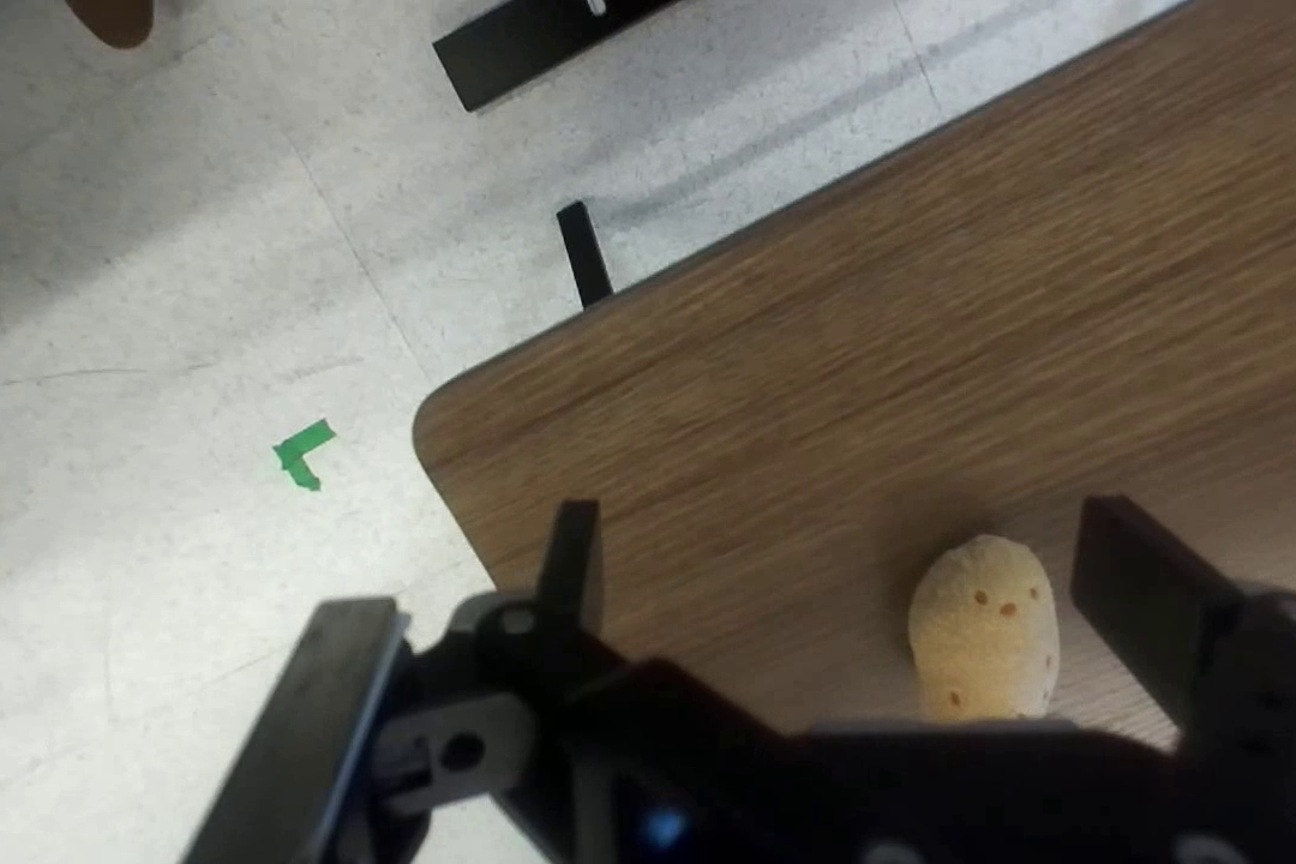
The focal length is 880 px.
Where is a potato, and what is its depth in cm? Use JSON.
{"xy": [985, 631], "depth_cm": 23.9}
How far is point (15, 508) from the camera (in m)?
1.027
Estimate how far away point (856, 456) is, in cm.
26.1
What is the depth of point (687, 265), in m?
0.252
